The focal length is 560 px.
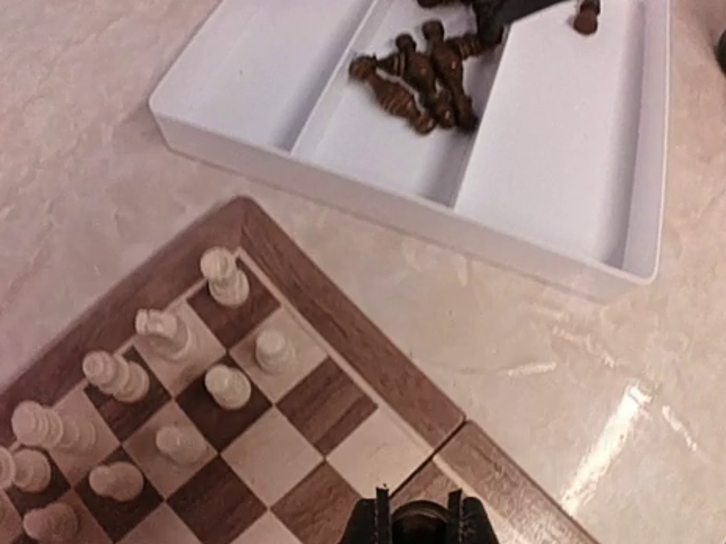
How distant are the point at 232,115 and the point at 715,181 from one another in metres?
0.304

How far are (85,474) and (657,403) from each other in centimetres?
27.3

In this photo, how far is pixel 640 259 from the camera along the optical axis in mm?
257

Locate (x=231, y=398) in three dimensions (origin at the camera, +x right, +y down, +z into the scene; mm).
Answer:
(-52, 50, 211)

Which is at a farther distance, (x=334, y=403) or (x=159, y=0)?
(x=159, y=0)

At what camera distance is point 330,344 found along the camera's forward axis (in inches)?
9.07

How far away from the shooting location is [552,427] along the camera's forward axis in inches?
9.71

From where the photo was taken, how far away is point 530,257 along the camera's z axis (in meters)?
0.252

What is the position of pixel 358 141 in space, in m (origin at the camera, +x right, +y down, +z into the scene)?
(-0.003, -0.070, 0.294)

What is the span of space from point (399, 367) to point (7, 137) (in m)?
0.270

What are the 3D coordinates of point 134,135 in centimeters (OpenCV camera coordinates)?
(-13.1, -7.6, 29.1)

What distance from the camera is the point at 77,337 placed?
224mm

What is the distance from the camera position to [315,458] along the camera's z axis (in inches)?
8.38

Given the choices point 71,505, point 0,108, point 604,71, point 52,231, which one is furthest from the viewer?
point 604,71

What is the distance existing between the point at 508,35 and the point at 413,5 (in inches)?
2.74

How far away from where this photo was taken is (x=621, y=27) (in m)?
0.347

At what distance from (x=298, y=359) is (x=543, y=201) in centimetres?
15.7

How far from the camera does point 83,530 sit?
0.639ft

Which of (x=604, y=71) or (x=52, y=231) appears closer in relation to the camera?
(x=52, y=231)

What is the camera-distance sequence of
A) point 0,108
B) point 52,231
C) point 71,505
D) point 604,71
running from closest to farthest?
point 71,505 → point 52,231 → point 0,108 → point 604,71

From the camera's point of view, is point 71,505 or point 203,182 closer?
point 71,505

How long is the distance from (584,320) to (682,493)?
0.107 m

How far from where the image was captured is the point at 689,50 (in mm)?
350
